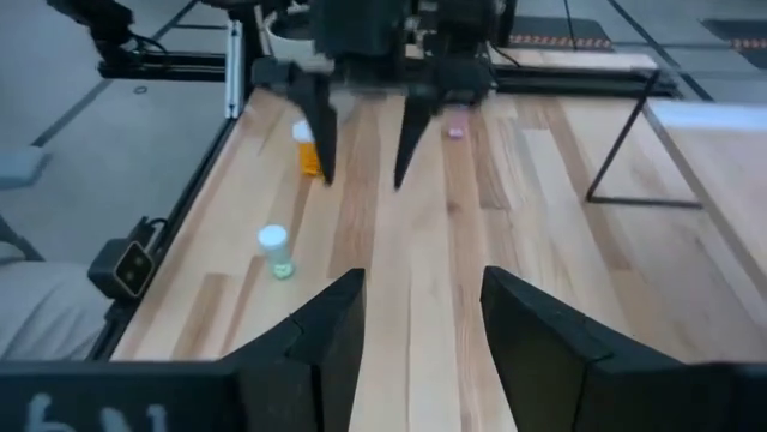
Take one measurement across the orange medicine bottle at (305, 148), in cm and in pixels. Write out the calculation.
Real span ≈ 7.1 cm
Edge pixels: (300, 122), (311, 174)
Apparent span = √((311 - 300)² + (174 - 122)²) = 53 px
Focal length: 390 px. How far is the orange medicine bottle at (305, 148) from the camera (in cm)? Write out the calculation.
Depth = focal length × real span / apparent span = 390 × 7.1 / 53 = 52.2 cm
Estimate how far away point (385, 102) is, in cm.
65.6
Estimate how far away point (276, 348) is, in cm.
6.2
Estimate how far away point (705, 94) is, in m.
2.379
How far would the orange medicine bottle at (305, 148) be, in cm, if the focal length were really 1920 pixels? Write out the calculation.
Depth = focal length × real span / apparent span = 1920 × 7.1 / 53 = 257.2 cm
